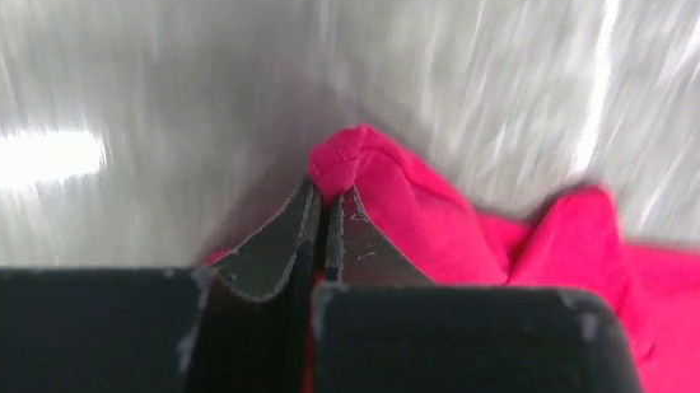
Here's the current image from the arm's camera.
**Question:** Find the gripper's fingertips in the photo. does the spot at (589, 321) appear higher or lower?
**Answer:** Lower.

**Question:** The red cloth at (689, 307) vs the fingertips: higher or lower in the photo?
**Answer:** Lower.

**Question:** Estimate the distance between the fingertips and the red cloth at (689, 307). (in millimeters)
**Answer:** 311 mm.

